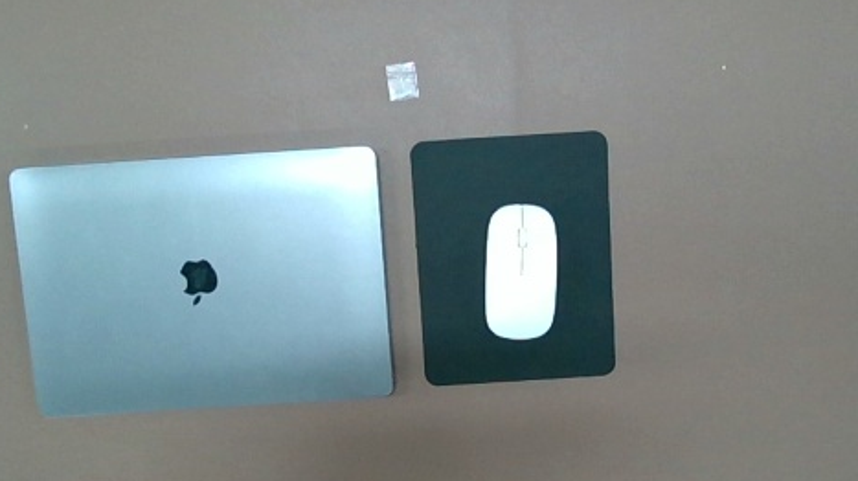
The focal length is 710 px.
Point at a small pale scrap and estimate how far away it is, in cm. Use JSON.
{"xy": [403, 76], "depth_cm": 58.4}
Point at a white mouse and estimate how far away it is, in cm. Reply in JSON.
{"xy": [522, 228], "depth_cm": 59.8}
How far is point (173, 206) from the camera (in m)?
0.59
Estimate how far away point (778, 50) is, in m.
0.58
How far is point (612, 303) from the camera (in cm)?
60.5
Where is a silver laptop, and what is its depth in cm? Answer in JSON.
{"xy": [191, 281], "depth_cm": 59.3}
